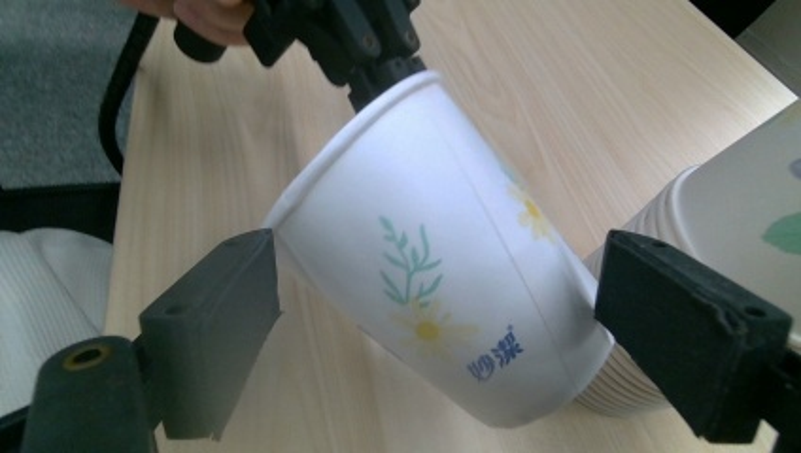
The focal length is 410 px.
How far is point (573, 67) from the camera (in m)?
0.370
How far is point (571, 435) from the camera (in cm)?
18.7
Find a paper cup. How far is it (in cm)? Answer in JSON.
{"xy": [416, 233], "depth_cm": 8.7}
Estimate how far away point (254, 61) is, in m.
0.296
